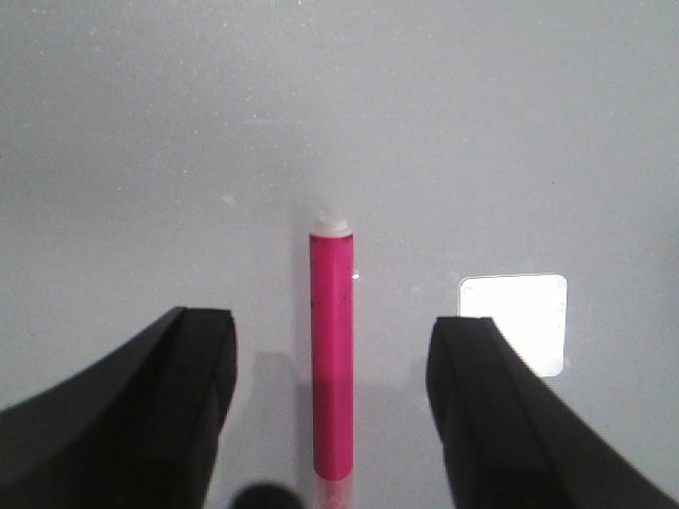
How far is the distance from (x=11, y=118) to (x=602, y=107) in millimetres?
210

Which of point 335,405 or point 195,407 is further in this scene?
point 335,405

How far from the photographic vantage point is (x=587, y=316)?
20.7cm

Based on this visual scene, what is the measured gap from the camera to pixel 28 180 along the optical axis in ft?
0.606

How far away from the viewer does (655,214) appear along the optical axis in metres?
0.202

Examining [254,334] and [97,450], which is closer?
[97,450]

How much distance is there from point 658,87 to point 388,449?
0.172 metres

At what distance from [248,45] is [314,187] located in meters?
0.054

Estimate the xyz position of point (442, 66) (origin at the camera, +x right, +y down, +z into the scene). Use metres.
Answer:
(0.037, -0.059, 0.187)

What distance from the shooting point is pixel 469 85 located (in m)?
0.189

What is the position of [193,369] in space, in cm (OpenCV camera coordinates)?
(-2.6, 2.4, 9.1)

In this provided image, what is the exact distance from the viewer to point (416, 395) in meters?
0.208

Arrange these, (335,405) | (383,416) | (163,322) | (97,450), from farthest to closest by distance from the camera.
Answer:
1. (383,416)
2. (335,405)
3. (163,322)
4. (97,450)

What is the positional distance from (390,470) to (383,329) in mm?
60

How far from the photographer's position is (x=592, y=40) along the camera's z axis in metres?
0.189

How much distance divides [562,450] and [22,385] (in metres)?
0.196

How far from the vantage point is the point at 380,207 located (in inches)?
7.64

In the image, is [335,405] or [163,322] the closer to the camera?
[163,322]

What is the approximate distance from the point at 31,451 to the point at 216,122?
0.137 m

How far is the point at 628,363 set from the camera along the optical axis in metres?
0.211

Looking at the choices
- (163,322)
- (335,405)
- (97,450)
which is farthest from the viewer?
(335,405)

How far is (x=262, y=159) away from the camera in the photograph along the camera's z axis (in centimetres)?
18.8

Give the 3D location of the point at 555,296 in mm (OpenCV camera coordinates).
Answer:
(84, 26, 204)
